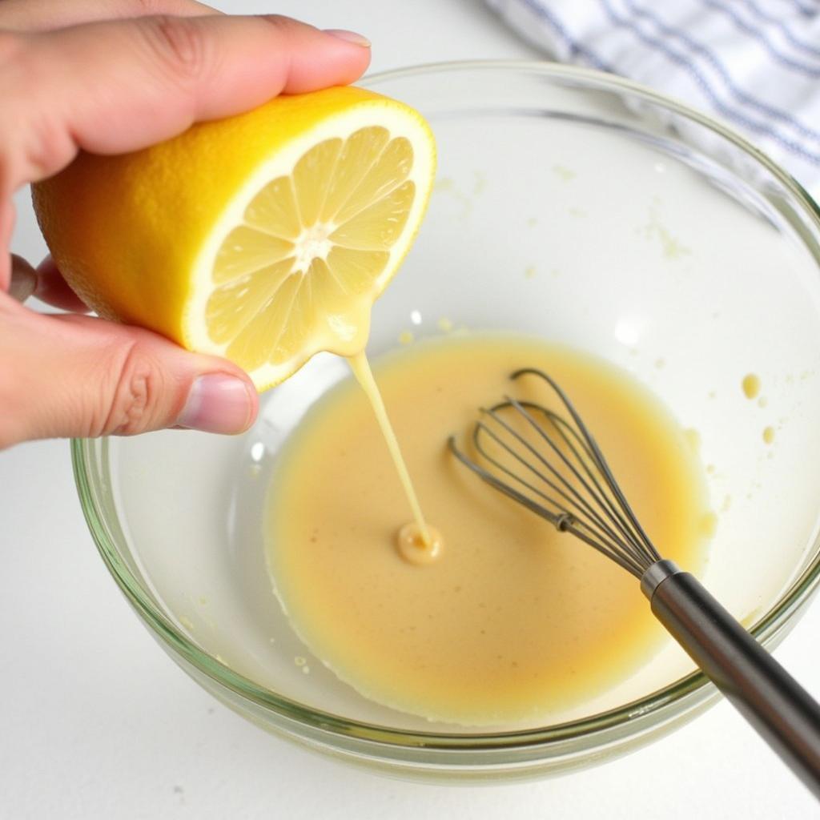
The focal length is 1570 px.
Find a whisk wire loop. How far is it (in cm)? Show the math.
Pixel: (557, 475)
Edge pixels: (482, 409), (651, 564)
Size in pixels = sqrt((651 - 482)**2 + (564 - 409)**2) = 229 px
Physical size ~ 5.5 cm
Depth = focal length * physical size / size in pixels = 1570 * 5.5 / 229 = 37.7 cm
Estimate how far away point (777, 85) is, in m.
0.44
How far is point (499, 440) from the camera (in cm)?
39.0
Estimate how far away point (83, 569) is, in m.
0.38
